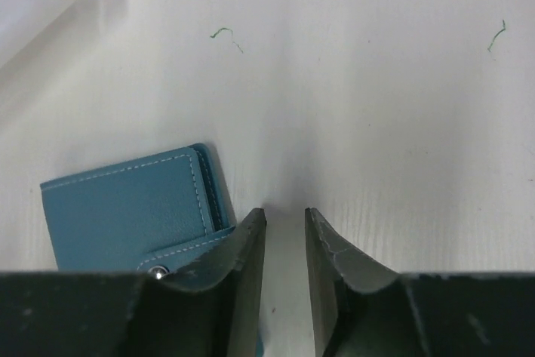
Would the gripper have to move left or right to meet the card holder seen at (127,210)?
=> left
